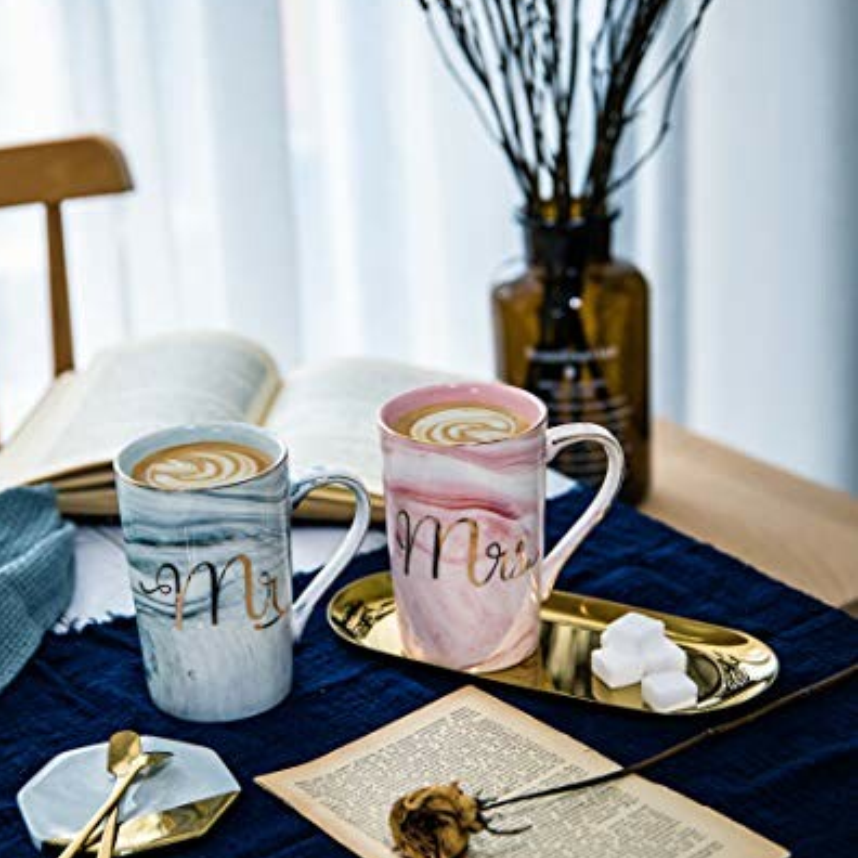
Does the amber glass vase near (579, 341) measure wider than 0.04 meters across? Yes
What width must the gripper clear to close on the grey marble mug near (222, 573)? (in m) 0.09 meters
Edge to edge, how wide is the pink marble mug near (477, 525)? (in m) 0.09 meters
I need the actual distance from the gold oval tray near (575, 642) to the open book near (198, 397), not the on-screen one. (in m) 0.33 meters
